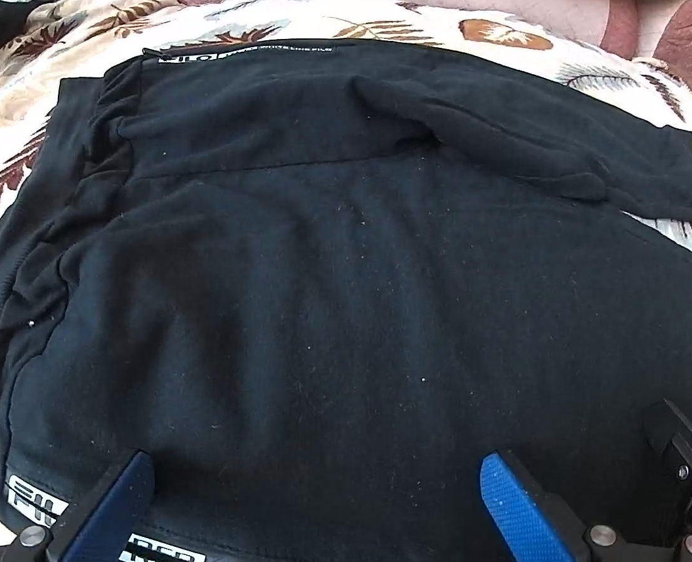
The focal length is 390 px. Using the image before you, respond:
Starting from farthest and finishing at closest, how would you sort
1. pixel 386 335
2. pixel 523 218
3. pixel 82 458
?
pixel 523 218 → pixel 386 335 → pixel 82 458

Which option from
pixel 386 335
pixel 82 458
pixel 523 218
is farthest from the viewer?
pixel 523 218

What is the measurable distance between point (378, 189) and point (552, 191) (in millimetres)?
98

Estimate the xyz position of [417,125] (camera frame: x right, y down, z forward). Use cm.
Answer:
(3.7, -7.9, 18.3)

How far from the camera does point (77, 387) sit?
0.095 metres

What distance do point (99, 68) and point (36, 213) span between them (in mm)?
246

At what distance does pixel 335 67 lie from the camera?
24.9cm

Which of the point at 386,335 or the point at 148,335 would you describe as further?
the point at 386,335

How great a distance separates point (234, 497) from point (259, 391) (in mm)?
33

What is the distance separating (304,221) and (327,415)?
8.0 cm

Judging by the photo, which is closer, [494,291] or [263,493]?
[263,493]

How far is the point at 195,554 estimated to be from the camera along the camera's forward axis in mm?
82

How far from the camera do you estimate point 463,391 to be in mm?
119

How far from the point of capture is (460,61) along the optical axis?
27.4 cm

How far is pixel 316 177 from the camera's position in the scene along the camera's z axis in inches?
6.92

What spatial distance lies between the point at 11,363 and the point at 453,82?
0.991 ft

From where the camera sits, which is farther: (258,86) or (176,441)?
(258,86)

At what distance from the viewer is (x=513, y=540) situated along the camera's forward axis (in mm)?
74

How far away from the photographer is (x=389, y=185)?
0.176m

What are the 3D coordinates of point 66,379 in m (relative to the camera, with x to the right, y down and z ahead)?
(-0.089, 0.028, 0.097)

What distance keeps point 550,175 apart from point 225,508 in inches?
8.35

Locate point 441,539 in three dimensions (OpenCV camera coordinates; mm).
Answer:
(29, 73, 91)

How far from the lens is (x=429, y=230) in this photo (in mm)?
161
